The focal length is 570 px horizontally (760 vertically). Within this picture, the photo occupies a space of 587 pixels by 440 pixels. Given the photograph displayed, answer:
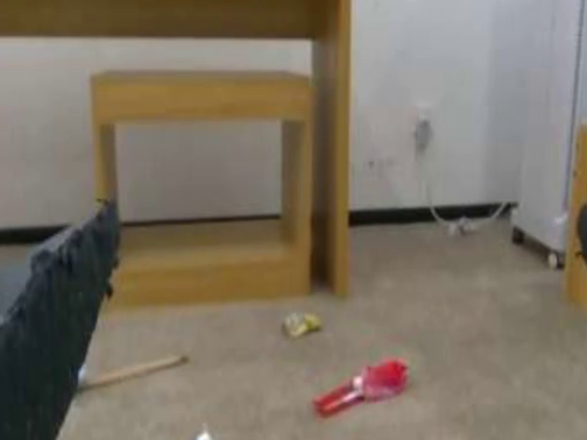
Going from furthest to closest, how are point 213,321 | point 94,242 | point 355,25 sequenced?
point 355,25 → point 213,321 → point 94,242

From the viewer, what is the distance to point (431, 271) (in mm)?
1850

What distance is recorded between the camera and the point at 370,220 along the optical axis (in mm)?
2311

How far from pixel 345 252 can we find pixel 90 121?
106.6cm

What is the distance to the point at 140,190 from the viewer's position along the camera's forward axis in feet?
6.967

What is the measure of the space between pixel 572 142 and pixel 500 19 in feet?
2.186

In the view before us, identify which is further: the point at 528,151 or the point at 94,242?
the point at 528,151

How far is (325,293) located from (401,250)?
1.558ft

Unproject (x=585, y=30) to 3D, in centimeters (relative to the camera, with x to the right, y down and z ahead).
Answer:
(92.7, -44.9, 173.7)

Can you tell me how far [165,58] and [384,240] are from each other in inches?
38.52

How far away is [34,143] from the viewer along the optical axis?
2051mm

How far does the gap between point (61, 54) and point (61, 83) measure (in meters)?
0.078

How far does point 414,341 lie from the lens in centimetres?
141.6

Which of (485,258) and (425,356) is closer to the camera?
(425,356)

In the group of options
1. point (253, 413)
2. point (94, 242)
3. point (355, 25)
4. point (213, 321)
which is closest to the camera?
point (94, 242)

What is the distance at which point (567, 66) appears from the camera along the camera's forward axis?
178.4cm

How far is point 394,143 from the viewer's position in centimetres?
229.9

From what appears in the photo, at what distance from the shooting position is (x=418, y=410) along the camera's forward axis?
3.765 ft

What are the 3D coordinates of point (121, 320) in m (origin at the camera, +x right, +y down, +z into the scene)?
(-0.463, 0.206, 1.509)

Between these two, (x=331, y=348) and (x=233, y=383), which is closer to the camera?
(x=233, y=383)

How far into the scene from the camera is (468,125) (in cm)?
234.1

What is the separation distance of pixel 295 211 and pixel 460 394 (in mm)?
685

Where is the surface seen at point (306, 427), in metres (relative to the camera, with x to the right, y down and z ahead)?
(0.027, 0.308, 1.090)
